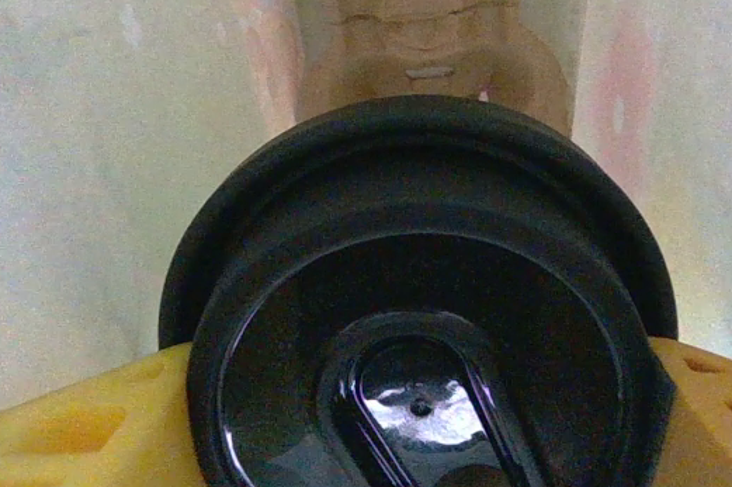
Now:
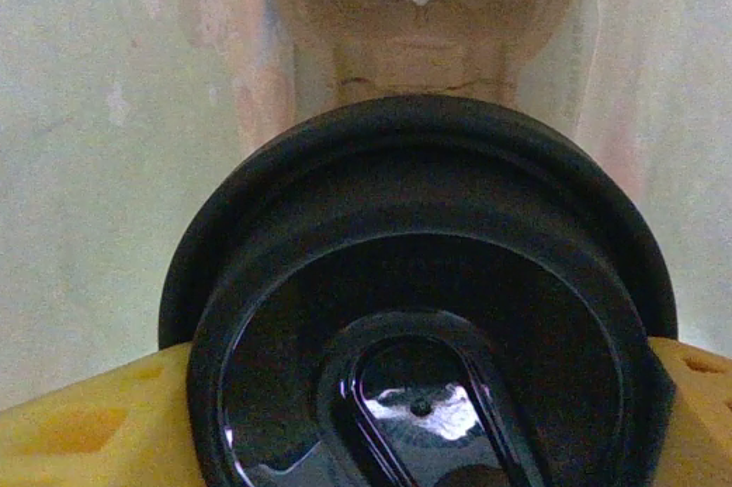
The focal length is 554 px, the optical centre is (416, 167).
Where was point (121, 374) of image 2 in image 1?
on the gripper
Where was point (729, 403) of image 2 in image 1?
on the gripper
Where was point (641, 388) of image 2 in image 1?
on the gripper
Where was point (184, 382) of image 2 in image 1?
on the gripper
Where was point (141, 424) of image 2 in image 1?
on the gripper
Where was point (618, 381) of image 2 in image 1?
on the gripper
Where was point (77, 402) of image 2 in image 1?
on the gripper
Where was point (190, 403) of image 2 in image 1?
on the gripper
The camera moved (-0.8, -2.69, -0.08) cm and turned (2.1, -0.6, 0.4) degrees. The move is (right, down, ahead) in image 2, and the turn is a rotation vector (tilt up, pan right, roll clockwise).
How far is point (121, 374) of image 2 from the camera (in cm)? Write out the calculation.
Same point in image 1: it moves with the camera, so can't triangulate
Depth ≈ 8.0 cm
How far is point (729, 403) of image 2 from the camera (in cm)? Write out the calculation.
Same point in image 1: it moves with the camera, so can't triangulate
Depth ≈ 6.9 cm
